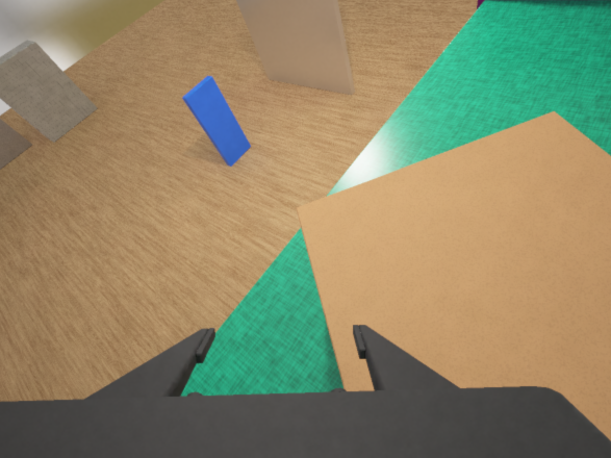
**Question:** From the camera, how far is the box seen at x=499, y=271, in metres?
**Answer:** 0.178 metres

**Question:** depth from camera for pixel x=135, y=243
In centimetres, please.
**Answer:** 162.1 centimetres

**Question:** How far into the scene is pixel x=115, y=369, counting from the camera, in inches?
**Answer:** 49.0 inches

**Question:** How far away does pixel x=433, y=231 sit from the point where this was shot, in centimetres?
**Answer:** 20.4 centimetres

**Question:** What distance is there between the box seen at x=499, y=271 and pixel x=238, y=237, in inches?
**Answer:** 52.1 inches

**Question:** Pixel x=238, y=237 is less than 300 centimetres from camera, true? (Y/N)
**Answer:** Y

